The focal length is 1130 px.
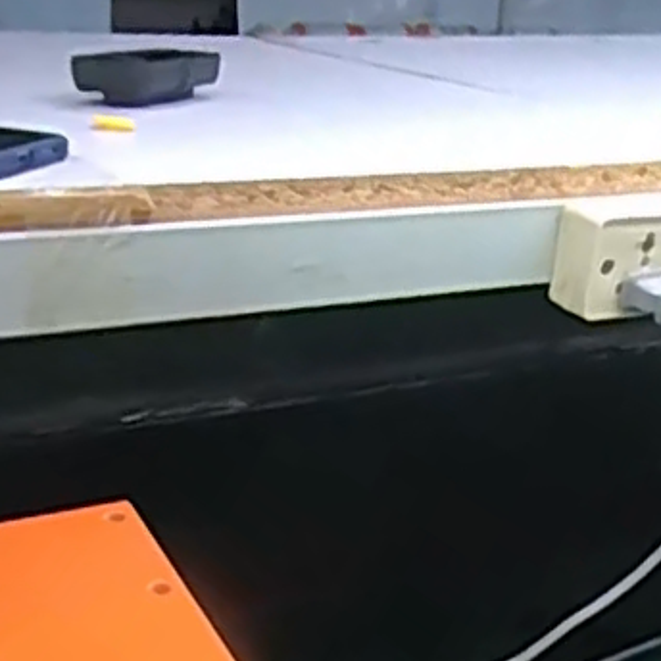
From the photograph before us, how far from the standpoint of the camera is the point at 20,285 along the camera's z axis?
1.425 ft

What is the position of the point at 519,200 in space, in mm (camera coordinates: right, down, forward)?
(89, -61, 535)

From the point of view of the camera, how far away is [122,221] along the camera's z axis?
451 mm

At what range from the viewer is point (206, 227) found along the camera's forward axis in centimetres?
46.1

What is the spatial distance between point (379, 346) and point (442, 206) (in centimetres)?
90.7

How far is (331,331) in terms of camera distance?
1365 millimetres

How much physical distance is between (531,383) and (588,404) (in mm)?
94

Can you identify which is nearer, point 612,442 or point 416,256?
point 416,256

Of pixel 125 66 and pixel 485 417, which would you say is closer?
pixel 125 66

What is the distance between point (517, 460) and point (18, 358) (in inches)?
27.94

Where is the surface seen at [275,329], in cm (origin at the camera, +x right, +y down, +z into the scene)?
(-6.4, -0.1, 132.1)

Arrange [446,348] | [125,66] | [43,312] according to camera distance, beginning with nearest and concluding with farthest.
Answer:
1. [43,312]
2. [125,66]
3. [446,348]

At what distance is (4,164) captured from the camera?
1.497 ft

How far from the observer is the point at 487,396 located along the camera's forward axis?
149.9 cm

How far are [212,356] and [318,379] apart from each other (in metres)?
0.156

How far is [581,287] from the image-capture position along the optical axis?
530 mm

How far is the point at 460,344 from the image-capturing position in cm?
146.6

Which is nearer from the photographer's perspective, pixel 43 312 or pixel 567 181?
pixel 43 312

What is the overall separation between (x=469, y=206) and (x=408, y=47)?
0.739 meters

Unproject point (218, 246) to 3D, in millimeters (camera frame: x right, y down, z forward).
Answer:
(-46, -34, 464)

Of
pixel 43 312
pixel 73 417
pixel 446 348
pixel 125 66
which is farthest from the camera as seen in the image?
pixel 446 348

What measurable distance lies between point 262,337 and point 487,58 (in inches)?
15.73

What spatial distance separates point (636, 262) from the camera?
535 mm
